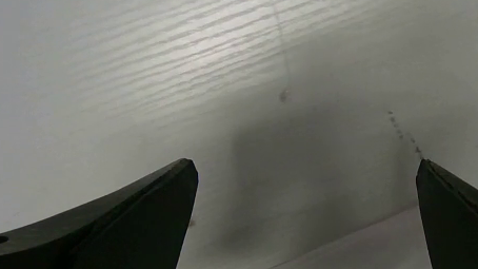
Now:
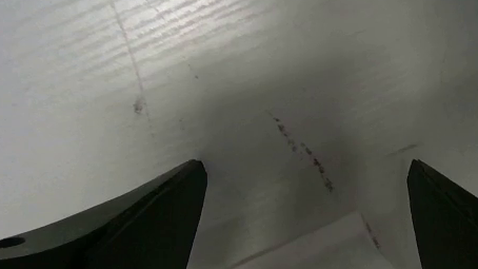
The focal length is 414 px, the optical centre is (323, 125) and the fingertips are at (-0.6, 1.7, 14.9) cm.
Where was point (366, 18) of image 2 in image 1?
[465, 36]
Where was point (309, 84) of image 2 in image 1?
[417, 86]
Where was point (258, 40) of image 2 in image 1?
[381, 48]
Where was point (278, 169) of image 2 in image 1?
[386, 153]
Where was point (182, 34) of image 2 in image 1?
[325, 41]
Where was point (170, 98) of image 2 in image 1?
[308, 90]
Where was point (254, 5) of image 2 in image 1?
[381, 22]
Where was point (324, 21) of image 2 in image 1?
[433, 37]
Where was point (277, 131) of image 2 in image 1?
[389, 122]
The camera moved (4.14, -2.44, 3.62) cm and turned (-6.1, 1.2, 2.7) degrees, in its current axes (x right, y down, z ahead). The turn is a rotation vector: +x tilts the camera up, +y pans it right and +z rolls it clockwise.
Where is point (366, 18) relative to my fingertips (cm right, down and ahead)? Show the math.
Same point in image 1: (465, 36)
Lens distortion: small
Corrected for the turn = (465, 36) rotated by (6.1, -1.2, -2.7) degrees = (454, -17)
Shift in x = 454 - 366 = 88 px
Pixels from centre = 454 - 323 = 131 px
Depth = (focal length * move right - pixels from centre * move ahead) / shift = (414 * 4.14 - 131 * 3.62) / 88 = (1713.96 - 474.22) / 88 = 1239.74 / 88 = 14.1 cm
Right of the camera = (x - centre x) * depth / focal length = (366 - 323) * 14.1 / 414 = 1.5 cm
Down from the camera = (y - centre y) * depth / focal length = (18 - 125) * 14.1 / 414 = -3.6 cm
From the fingertips = (right, down, depth) - fingertips = (1.5, -3.6, 14.1) - (-0.6, 1.7, 14.9) = (2.1, -5.3, -0.8) cm
Is that point where the fingertips would close? no
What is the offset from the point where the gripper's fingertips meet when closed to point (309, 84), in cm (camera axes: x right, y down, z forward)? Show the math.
Same point in image 1: (417, 86)
Lens distortion: small
Corrected for the turn = (417, 86) rotated by (6.1, -1.2, -2.7) degrees = (406, 37)
Shift in x = 406 - 309 = 97 px
Pixels from centre = 406 - 323 = 83 px
Depth = (focal length * move right - pixels from centre * move ahead) / shift = (414 * 4.14 - 83 * 3.62) / 97 = (1713.96 - 300.46) / 97 = 1413.5 / 97 = 14.6 cm
Right of the camera = (x - centre x) * depth / focal length = (309 - 323) * 14.6 / 414 = -0.5 cm
Down from the camera = (y - centre y) * depth / focal length = (84 - 125) * 14.6 / 414 = -1.4 cm
From the fingertips = (right, down, depth) - fingertips = (-0.5, -1.4, 14.6) - (-0.6, 1.7, 14.9) = (0.1, -3.1, -0.3) cm
Is that point where the fingertips would close? no
